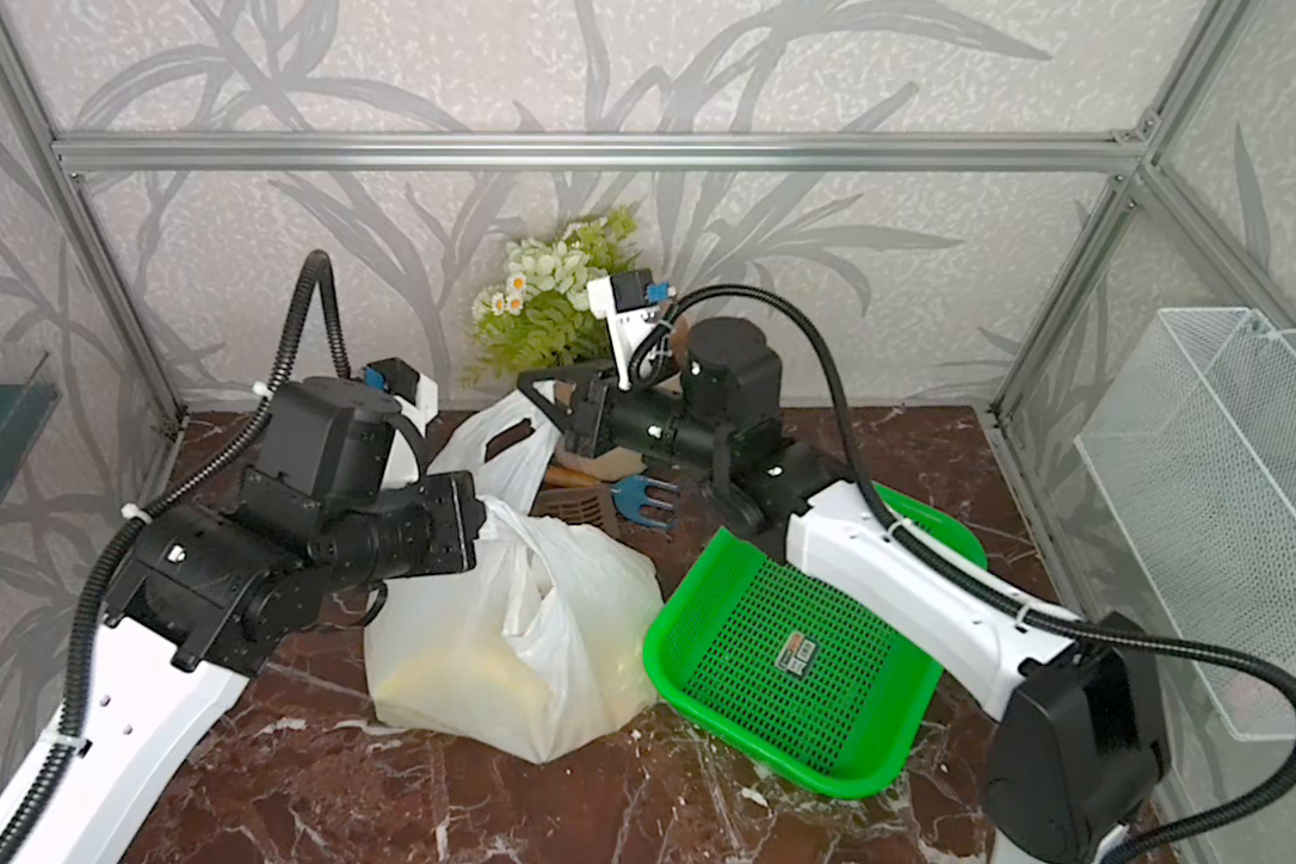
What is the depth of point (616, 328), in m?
0.693
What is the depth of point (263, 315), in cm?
115.2
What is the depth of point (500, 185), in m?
1.019
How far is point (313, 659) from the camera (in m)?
0.985
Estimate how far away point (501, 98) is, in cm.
94.3
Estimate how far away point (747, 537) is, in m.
0.629
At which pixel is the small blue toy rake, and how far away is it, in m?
(624, 495), 1.113 m
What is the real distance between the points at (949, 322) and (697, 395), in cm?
70.0
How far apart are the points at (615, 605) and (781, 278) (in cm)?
52.6
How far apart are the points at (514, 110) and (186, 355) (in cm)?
56.6
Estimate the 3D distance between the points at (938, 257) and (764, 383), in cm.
62.5
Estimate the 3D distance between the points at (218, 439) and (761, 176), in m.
0.781
